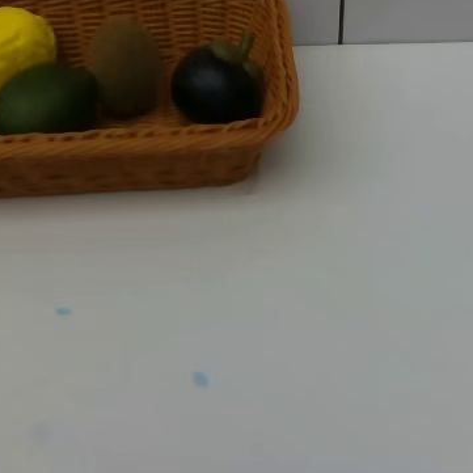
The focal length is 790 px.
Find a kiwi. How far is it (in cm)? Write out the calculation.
Position in the image: (123, 64)
Endpoints: (112, 18), (137, 116)
Size in the image = √((137 - 112)² + (116 - 18)²) = 101 px
True size ≈ 7.3 cm
Depth = focal length · true size / size in the image = 790 · 7.3 / 101 = 57.1 cm
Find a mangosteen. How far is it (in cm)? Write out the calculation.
Position in the image: (218, 81)
Endpoints: (172, 95), (263, 71)
Size in the image = √((263 - 172)² + (95 - 71)²) = 94 px
True size ≈ 6.8 cm
Depth = focal length · true size / size in the image = 790 · 6.8 / 94 = 57.1 cm
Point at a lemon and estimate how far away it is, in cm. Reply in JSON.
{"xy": [0, 51], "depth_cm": 56.7}
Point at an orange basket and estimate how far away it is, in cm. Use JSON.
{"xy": [80, 169], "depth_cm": 53.5}
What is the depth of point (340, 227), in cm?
54.2
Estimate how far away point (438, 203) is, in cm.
55.6
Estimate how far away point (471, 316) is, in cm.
48.5
